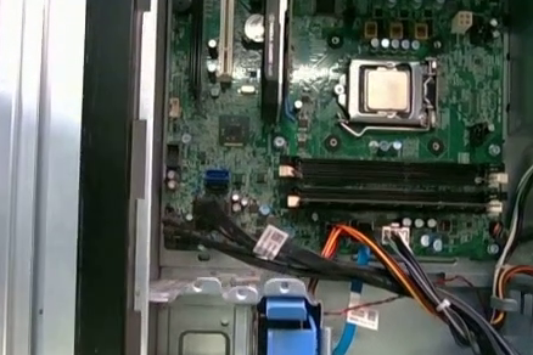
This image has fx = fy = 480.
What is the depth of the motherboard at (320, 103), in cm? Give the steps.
Real size: about 24.3 cm
Edge pixels: (168, 103), (504, 103)
Apparent size = 504 - 168 = 336 px
Depth = focal length * real size / apparent size = 480 * 24.3 / 336 = 34.7 cm
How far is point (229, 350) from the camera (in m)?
0.355
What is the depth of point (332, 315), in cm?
32.0
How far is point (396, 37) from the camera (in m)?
0.342
